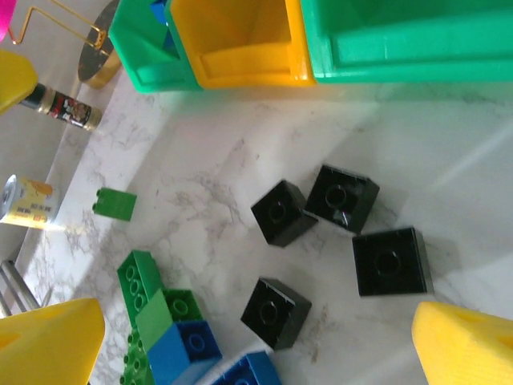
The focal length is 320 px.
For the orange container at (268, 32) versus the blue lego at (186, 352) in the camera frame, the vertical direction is up.
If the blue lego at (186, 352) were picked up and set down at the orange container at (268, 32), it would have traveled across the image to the right.
